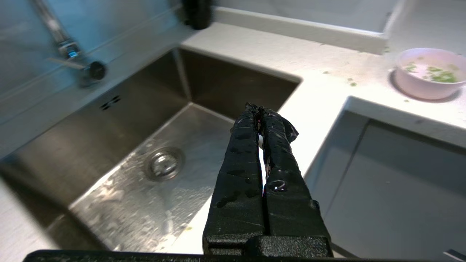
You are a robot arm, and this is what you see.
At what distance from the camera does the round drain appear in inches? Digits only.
26.7
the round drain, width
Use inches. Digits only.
4.3
